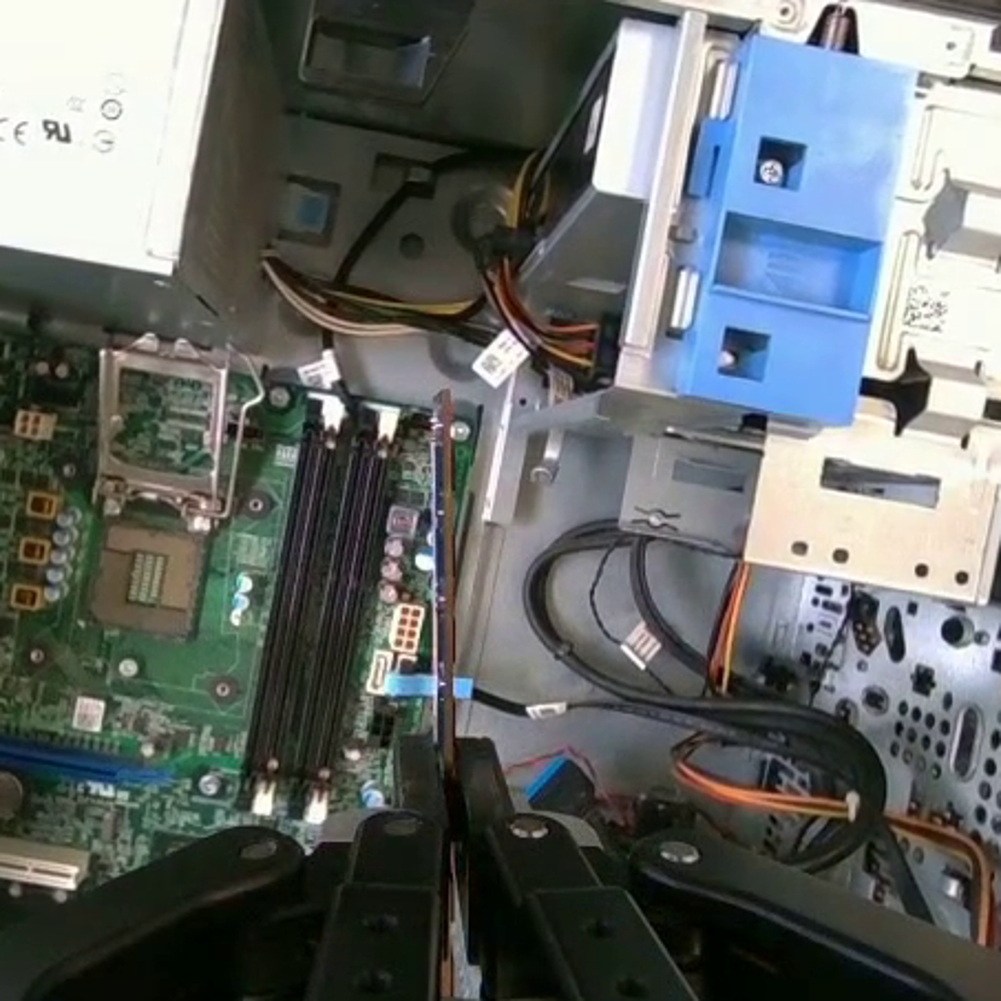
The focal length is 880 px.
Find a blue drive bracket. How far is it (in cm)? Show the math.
Location: (794, 173)
Endpoints: (750, 407), (819, 49)
Apparent size = sqrt((819 - 750)**2 + (407 - 49)**2) = 365 px
Real size ~ 8.1 cm
Distance from the camera = focal length * real size / apparent size = 880 * 8.1 / 365 = 19.5 cm
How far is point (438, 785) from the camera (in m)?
0.143
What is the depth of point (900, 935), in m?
0.089
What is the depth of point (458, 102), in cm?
29.9
